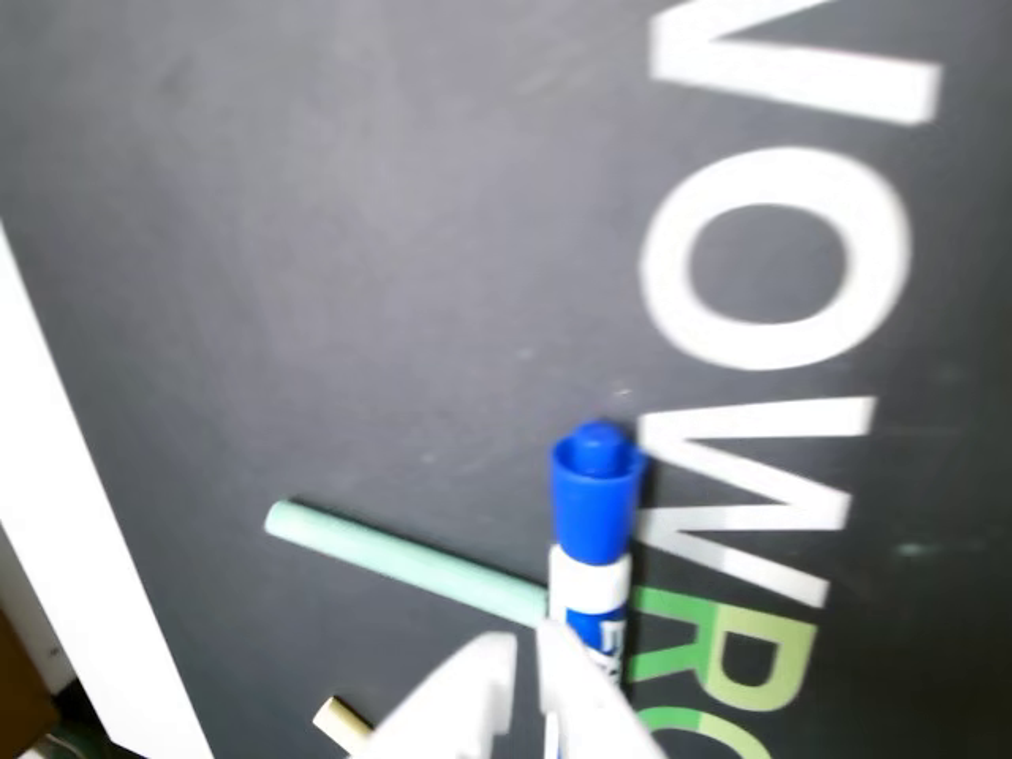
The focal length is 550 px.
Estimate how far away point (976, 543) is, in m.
0.102
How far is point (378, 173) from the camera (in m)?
0.111
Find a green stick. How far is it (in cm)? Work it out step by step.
Pixel: (407, 552)
Edge pixels: (399, 581), (413, 542)
Span in pixels = sqrt((413 - 399)**2 + (581 - 542)**2) = 41 px
Physical span ~ 1.1 cm
Depth = focal length * physical span / span in pixels = 550 * 1.1 / 41 = 14.8 cm
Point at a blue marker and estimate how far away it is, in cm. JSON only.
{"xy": [598, 503], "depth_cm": 10.6}
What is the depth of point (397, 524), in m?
0.150
